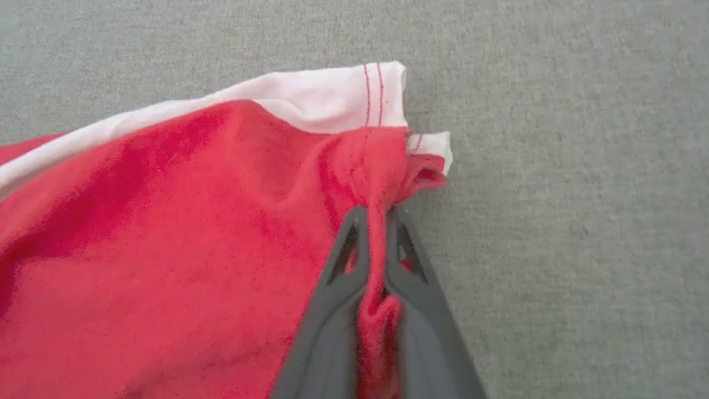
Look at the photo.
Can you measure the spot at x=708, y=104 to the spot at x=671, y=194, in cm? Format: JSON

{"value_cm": 4.3}

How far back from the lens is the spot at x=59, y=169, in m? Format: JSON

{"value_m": 0.157}

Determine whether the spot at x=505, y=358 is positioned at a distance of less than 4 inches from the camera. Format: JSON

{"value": false}

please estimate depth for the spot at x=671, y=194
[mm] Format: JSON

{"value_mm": 150}

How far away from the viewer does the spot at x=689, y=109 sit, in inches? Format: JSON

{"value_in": 6.2}

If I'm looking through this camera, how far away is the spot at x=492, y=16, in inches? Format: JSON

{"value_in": 7.4}

